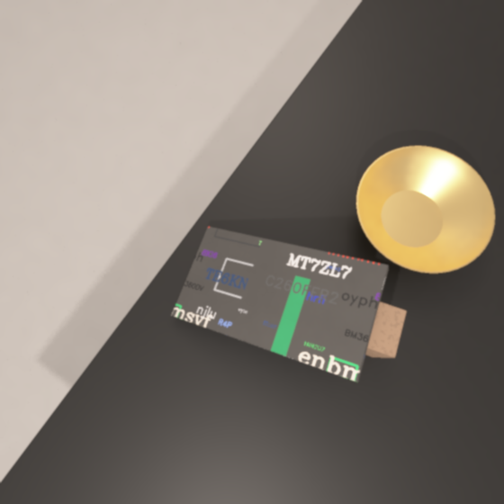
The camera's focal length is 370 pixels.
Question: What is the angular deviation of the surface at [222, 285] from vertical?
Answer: 70°

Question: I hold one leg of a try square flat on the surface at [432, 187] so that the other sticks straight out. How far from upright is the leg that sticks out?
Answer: 40°

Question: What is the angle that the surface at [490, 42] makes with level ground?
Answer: 0°

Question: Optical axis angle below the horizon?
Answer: 74°

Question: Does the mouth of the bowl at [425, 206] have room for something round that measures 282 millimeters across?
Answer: no

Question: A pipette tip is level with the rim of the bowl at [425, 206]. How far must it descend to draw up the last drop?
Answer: 35 millimeters

